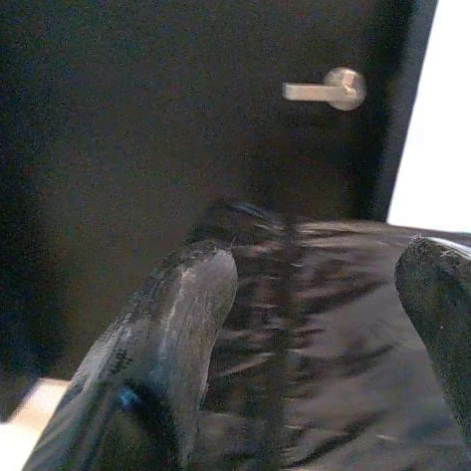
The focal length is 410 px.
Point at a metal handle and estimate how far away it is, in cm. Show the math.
Position in the image: (342, 89)
Edge pixels: (283, 88), (365, 88)
Apparent size = 365 - 283 = 82 px
Physical size ~ 13.2 cm
Distance from the camera = focal length * physical size / apparent size = 410 * 13.2 / 82 = 66.0 cm
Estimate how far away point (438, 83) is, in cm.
60.7
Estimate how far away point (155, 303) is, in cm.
6.9
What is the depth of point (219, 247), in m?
0.092
